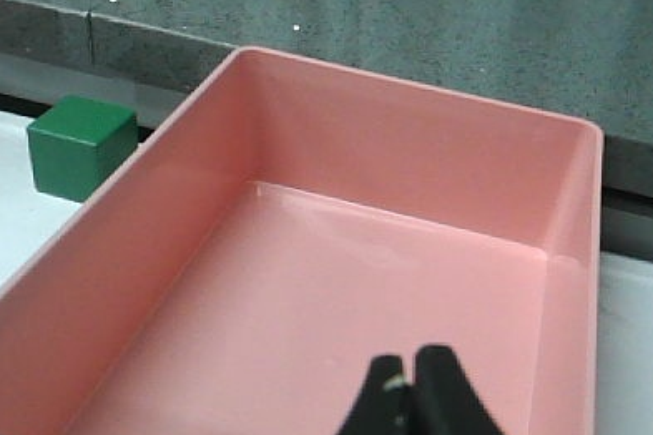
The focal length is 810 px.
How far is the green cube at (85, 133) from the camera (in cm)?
52.1
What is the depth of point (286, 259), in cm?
50.9
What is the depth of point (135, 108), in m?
0.588
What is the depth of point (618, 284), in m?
0.541
